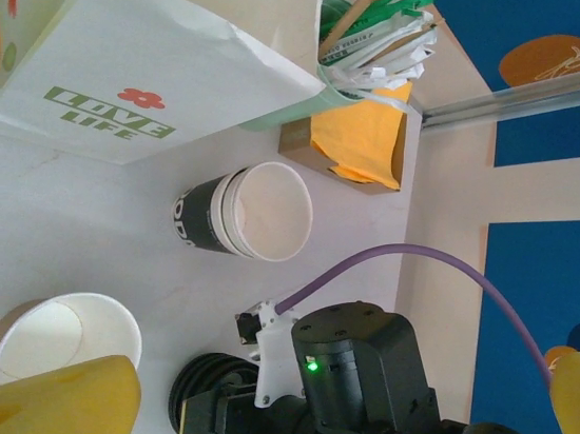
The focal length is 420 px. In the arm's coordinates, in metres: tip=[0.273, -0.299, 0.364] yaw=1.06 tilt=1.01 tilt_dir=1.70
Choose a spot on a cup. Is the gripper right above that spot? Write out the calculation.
Cup: pixel (253, 212)
Spot straight below the gripper: left of the picture
Offset right in the picture ~ 0.152 m
Offset up in the picture ~ 0.066 m
Picture right, in the arm's axes = (cos(yaw), sin(yaw)) = (cos(1.06), sin(1.06)) = (0.489, 0.872)
Picture up, in the arm's axes = (-sin(yaw), cos(yaw)) = (-0.872, 0.489)
Move = offset right * picture right + offset up * picture up = 0.152 * (0.489, 0.872) + 0.066 * (-0.872, 0.489) = (0.017, 0.165) m
New position = tip + move = (0.273, -0.299) + (0.017, 0.165) = (0.290, -0.134) m
Length of the move = sqrt(0.017**2 + 0.165**2) = 0.166 m
Lined up (within 0.02 m)? 0.166 >= 0.02, so no
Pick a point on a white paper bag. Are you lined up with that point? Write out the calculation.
White paper bag: pixel (136, 72)
Spot straight below the gripper: left of the picture
Offset right in the picture ~ 0.020 m
Offset up in the picture ~ 0.122 m
Picture right, in the arm's axes = (cos(yaw), sin(yaw)) = (cos(1.06), sin(1.06)) = (0.489, 0.872)
Picture up, in the arm's axes = (-sin(yaw), cos(yaw)) = (-0.872, 0.489)
Move = offset right * picture right + offset up * picture up = 0.020 * (0.489, 0.872) + 0.122 * (-0.872, 0.489) = (-0.097, 0.077) m
New position = tip + move = (0.273, -0.299) + (-0.097, 0.077) = (0.176, -0.222) m
Length of the move = sqrt((-0.097)**2 + 0.077**2) = 0.124 m
Lined up (within 0.02 m)? 0.124 >= 0.02, so no
